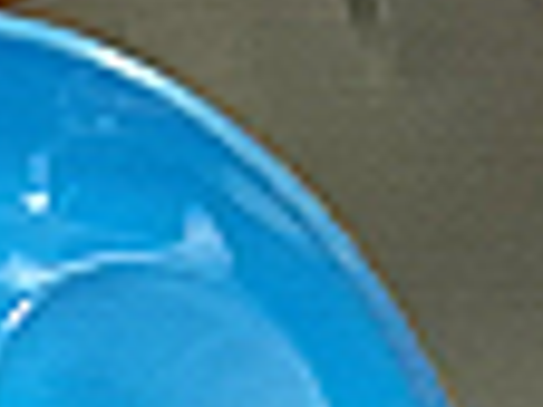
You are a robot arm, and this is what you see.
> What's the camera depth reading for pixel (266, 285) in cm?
about 16.5 cm
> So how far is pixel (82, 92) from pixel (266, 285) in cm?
about 4.9 cm
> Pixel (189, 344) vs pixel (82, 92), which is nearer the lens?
pixel (82, 92)
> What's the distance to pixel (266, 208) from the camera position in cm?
about 14.8 cm
